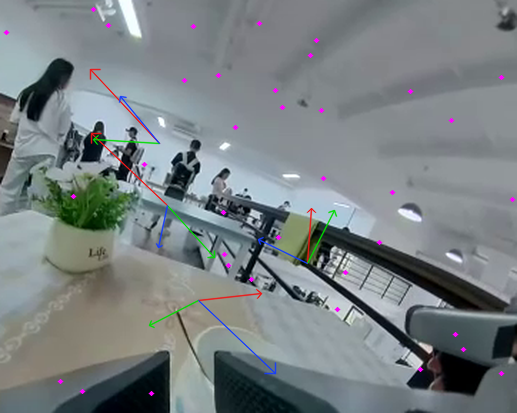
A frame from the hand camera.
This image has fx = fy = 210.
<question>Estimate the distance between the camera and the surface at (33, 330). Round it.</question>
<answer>0.1 meters.</answer>
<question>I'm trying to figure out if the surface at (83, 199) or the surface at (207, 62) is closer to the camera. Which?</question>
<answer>The surface at (83, 199).</answer>
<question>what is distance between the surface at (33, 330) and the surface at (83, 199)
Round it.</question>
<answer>0.2 meters.</answer>
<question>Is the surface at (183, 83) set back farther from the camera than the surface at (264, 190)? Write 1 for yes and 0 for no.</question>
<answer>0</answer>
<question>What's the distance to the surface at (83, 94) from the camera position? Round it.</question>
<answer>2.8 meters.</answer>
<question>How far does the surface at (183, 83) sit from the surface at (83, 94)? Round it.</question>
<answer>1.8 meters.</answer>
